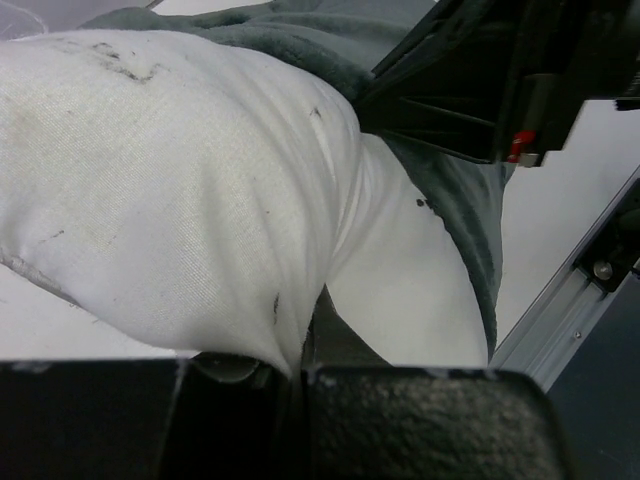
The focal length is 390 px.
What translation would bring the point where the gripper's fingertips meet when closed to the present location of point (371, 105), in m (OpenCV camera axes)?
(0.031, -0.083, 0.043)

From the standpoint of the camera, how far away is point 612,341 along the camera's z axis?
567 mm

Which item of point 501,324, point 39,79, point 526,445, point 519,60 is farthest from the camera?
point 501,324

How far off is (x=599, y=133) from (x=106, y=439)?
77.6 centimetres

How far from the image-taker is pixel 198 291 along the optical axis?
0.090 m

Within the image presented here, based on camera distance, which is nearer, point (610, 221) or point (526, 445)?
point (526, 445)

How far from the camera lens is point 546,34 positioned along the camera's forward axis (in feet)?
0.425

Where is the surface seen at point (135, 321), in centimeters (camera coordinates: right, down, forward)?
(-4.2, 1.8, 8.9)

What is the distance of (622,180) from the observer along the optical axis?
0.613m

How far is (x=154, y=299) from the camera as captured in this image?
8.9cm

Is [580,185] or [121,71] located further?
[580,185]

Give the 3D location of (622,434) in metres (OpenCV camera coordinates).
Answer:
(0.419, 0.269, 0.540)

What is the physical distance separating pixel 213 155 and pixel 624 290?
0.690 metres

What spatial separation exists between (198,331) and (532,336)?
1.900 feet

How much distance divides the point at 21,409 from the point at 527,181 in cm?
66.7

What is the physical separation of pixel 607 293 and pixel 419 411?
0.688 m

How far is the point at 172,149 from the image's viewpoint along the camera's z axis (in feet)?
0.316

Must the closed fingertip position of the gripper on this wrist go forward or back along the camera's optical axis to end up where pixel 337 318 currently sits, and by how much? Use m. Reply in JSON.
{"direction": "back", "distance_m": 0.045}

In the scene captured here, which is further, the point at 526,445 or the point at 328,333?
the point at 328,333

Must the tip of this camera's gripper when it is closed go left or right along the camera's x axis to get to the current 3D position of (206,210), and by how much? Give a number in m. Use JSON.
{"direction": "left", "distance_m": 0.022}

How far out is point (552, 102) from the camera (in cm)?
14.6

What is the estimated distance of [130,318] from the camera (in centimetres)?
8.9

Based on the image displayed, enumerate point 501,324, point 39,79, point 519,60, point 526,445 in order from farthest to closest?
1. point 501,324
2. point 519,60
3. point 39,79
4. point 526,445

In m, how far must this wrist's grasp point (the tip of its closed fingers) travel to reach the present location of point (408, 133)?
0.099

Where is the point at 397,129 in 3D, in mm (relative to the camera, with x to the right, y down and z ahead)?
(39, -56, 198)

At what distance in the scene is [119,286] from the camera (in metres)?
0.090

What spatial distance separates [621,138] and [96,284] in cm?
77.8
